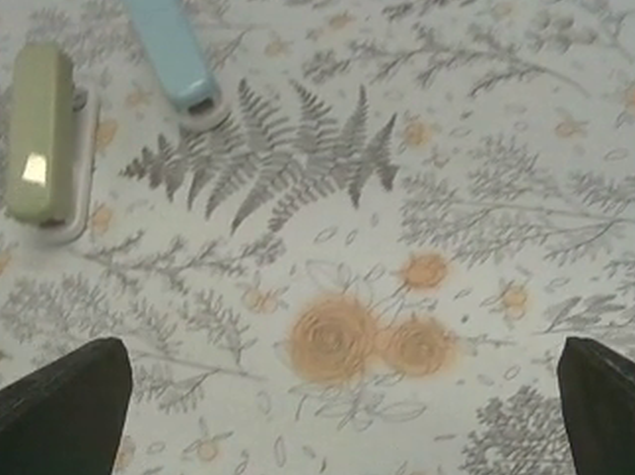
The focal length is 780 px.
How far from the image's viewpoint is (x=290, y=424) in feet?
1.171

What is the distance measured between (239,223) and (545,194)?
158mm

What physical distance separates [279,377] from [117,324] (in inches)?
3.66

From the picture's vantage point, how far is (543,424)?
332 millimetres

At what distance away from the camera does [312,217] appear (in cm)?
40.5

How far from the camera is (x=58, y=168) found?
411 mm

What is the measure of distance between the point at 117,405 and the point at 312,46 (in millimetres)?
349

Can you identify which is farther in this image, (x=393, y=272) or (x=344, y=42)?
(x=344, y=42)

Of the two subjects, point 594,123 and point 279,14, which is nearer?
point 594,123

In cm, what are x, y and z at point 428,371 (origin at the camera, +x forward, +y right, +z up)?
(35.5, 5.2, -6.2)

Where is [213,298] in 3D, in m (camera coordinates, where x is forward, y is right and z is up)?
(0.396, -0.052, -0.031)

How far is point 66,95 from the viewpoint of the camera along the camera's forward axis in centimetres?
43.1

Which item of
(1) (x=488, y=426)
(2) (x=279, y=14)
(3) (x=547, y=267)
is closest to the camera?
(1) (x=488, y=426)

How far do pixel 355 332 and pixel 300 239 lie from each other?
6.0cm

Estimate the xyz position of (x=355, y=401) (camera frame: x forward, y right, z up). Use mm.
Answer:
(356, 18, -75)

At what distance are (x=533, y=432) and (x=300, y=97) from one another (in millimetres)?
224

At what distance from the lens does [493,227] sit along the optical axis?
38.0 centimetres

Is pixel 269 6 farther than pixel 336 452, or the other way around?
pixel 269 6

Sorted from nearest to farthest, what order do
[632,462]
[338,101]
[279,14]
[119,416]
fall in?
[632,462]
[119,416]
[338,101]
[279,14]

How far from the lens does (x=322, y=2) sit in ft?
1.552

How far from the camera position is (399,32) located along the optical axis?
450 mm

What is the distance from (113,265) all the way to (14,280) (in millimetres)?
57

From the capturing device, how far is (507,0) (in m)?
0.443
